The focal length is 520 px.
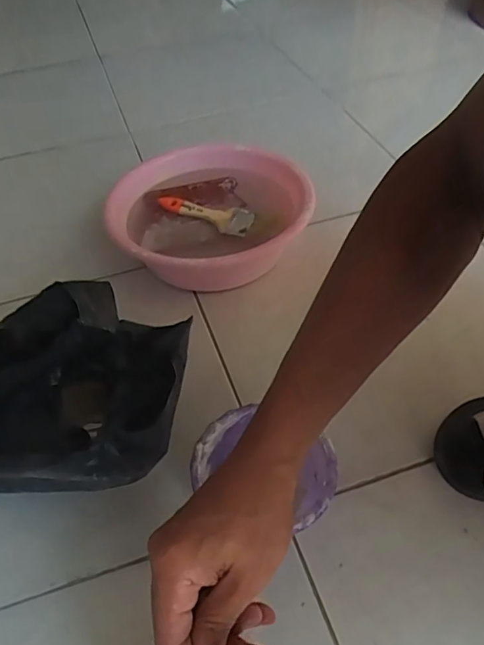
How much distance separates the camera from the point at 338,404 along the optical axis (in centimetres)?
33.4

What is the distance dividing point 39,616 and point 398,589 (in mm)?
310

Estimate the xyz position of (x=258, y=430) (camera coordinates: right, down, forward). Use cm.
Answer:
(1.0, 6.5, 30.3)

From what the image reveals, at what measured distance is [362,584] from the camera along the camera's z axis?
1.433 feet

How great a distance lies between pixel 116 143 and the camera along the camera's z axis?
3.424 ft

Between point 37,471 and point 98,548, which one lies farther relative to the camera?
point 98,548

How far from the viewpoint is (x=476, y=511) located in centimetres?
47.1

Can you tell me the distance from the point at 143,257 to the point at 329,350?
35.9 cm

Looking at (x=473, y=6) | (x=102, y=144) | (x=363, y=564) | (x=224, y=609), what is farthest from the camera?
(x=473, y=6)

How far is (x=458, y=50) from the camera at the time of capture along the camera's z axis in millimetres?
1236

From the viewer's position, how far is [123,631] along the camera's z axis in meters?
0.416

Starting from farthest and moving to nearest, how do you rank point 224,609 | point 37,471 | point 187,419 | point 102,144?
point 102,144 → point 187,419 → point 37,471 → point 224,609

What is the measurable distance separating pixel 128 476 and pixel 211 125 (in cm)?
92.6

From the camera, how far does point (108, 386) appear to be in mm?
465

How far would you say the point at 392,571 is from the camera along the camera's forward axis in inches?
17.46

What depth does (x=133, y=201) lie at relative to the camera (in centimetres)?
76.4

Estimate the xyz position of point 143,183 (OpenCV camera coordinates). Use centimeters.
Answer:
(-14.4, -20.1, 76.8)

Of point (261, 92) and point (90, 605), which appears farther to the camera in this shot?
point (261, 92)

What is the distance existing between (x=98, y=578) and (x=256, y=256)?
1.267 feet

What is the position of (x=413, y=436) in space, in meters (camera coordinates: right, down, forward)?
(0.176, 0.117, 0.521)

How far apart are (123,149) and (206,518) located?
89.5cm

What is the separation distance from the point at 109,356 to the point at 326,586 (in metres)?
0.278

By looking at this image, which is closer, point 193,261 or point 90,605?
point 90,605
